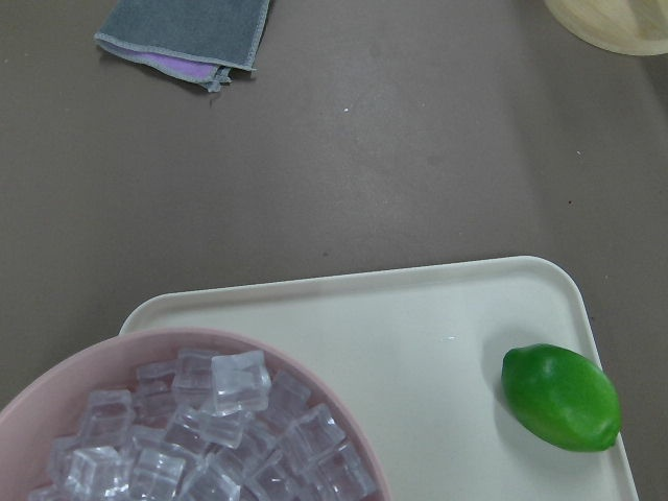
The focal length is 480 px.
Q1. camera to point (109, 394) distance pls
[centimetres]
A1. Point (109, 394) lies at roughly 24.9 cm from the camera.

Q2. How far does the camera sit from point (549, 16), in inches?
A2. Point (549, 16) is at a depth of 16.3 in.

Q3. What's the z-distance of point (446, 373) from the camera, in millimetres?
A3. The camera is separated from point (446, 373) by 315 mm.

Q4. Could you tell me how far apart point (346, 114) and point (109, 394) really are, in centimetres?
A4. Measured in 3D, the distance from point (346, 114) to point (109, 394) is 25.8 cm.

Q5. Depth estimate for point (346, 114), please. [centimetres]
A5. From the lens, point (346, 114) is about 38.3 cm away.

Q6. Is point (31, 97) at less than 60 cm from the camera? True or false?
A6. True.

